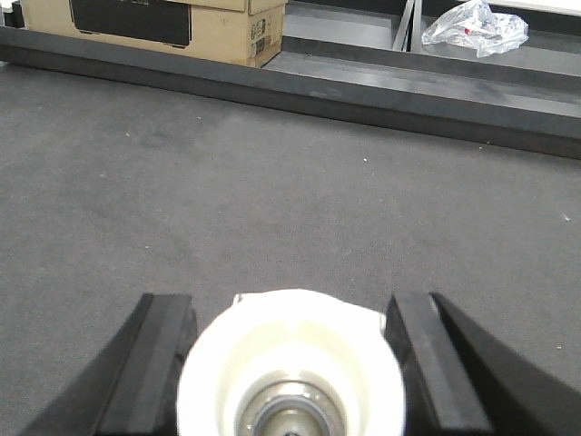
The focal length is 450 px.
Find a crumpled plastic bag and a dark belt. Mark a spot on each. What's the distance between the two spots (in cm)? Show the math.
Crumpled plastic bag: at (472, 25), depth: about 145.0 cm
Dark belt: at (227, 181), depth: about 70.2 cm
Difference in the image plane: about 86.1 cm
Depth difference = 145.0 - 70.2 = 74.8 cm
Straight-line distance = sqrt(difference in the image plane^2 + depth difference^2) = sqrt(86.1^2 + 74.8^2) = 114.1 cm
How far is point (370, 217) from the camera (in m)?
0.655
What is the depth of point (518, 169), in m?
0.769
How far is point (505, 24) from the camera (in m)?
1.438
